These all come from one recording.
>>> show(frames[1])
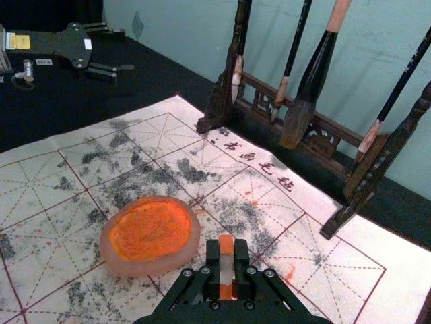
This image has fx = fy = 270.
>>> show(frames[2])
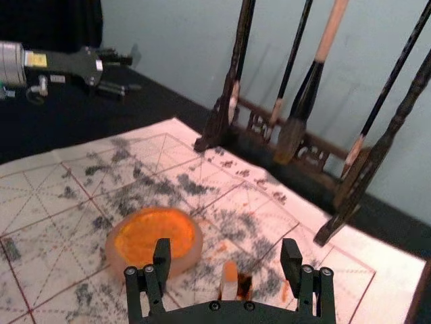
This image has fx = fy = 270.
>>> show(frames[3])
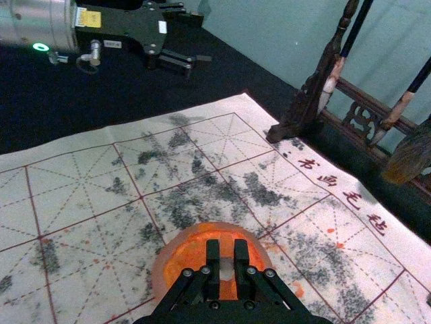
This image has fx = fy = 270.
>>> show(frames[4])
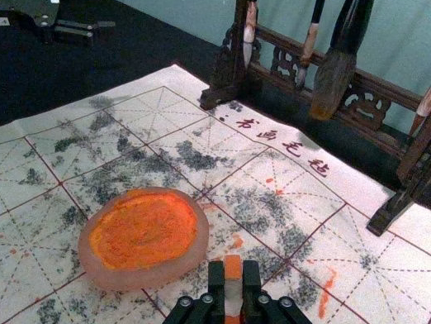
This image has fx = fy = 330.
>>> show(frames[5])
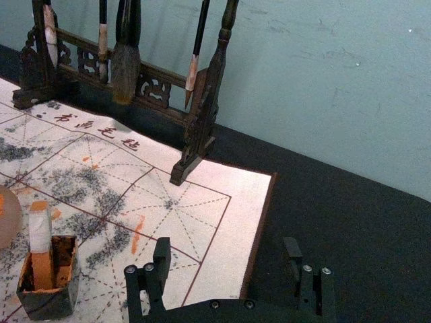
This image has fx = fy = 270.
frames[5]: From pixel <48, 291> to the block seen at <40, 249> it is 2.4 cm.
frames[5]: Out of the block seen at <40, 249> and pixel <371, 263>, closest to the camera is the block seen at <40, 249>.
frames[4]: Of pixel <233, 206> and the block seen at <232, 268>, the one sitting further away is pixel <233, 206>.
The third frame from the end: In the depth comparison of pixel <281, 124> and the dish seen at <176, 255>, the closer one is the dish seen at <176, 255>.
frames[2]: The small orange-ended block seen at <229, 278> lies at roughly 20.5 cm from the camera.
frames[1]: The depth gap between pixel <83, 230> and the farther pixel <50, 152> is 8.9 cm.
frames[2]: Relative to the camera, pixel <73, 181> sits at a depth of 36.5 cm.
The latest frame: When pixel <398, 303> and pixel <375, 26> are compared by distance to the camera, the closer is pixel <398, 303>.
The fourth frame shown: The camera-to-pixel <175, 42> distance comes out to 59.7 cm.
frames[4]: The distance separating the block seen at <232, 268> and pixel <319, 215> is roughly 15.8 cm.
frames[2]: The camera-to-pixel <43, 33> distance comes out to 81.0 cm.
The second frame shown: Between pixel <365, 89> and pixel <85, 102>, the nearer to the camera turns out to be pixel <365, 89>.
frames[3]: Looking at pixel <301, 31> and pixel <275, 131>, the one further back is pixel <301, 31>.
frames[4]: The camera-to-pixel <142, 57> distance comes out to 54.2 cm.
